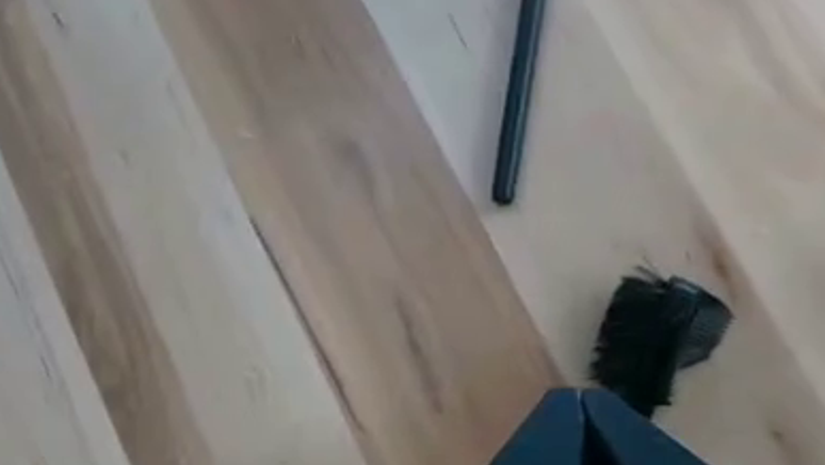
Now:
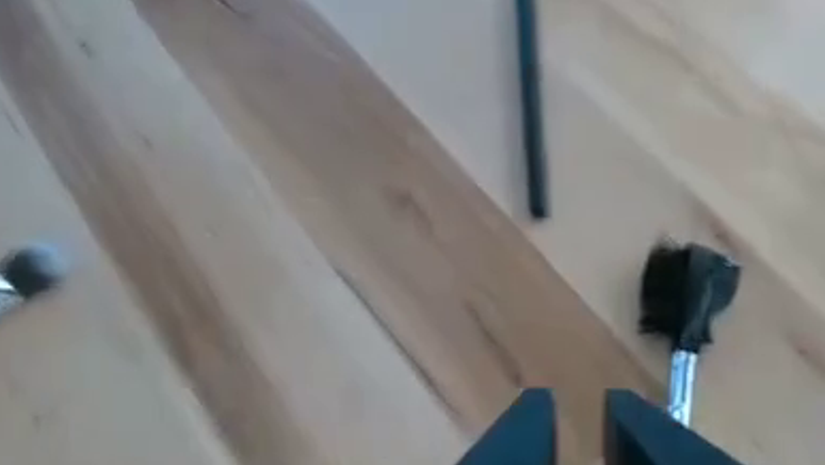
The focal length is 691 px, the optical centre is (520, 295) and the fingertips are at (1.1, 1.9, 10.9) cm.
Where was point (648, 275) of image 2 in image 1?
[616, 305]
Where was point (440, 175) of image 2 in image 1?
[396, 126]
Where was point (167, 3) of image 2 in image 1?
out of view
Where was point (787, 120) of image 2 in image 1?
out of view
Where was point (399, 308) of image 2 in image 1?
[319, 290]
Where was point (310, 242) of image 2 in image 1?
[231, 186]
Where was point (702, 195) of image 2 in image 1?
[711, 206]
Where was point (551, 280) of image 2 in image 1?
[500, 288]
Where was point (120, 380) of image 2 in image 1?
[2, 320]
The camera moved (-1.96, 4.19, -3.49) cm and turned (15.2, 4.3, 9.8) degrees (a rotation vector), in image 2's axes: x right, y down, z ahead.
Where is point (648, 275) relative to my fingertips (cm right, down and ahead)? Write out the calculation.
In image 1: (616, 305)
Lens distortion: small
With the camera's turn undone = (616, 305) rotated by (-15.2, -4.3, -9.8) degrees = (582, 479)
Shift in y = 479 - 275 = 204 px
Pixels from centre = 479 - 295 = 184 px
Depth = (focal length * move down - pixels from centre * move ahead) / shift = (691 * 4.19 - 184 * (-3.49)) / 204 = (2895.29 - (-642.16)) / 204 = 3537.45 / 204 = 17.3 cm
Right of the camera = (x - centre x) * depth / focal length = (648 - 520) * 17.3 / 691 = 3.2 cm
Down from the camera = (y - centre y) * depth / focal length = (275 - 295) * 17.3 / 691 = -0.5 cm
From the fingertips = (right, down, depth) - fingertips = (3.2, -0.5, 17.3) - (1.1, 1.9, 10.9) = (2.1, -2.4, 6.4) cm
Between the fingers? no
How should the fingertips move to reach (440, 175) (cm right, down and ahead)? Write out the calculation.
In image 1: (396, 126)
Lens distortion: small
With the camera's turn undone = (396, 126) rotated by (-15.2, -4.3, -9.8) degrees = (334, 338)
Shift in y = 338 - 175 = 163 px
Pixels from centre = 338 - 295 = 43 px
Depth = (focal length * move down - pixels from centre * move ahead) / shift = (691 * 4.19 - 43 * (-3.49)) / 163 = (2895.29 - (-150.07)) / 163 = 3045.36 / 163 = 18.7 cm
Right of the camera = (x - centre x) * depth / focal length = (440 - 520) * 18.7 / 691 = -2.2 cm
Down from the camera = (y - centre y) * depth / focal length = (175 - 295) * 18.7 / 691 = -3.2 cm
From the fingertips = (right, down, depth) - fingertips = (-2.2, -3.2, 18.7) - (1.1, 1.9, 10.9) = (-3.3, -5.1, 7.8) cm
Between the fingers? no
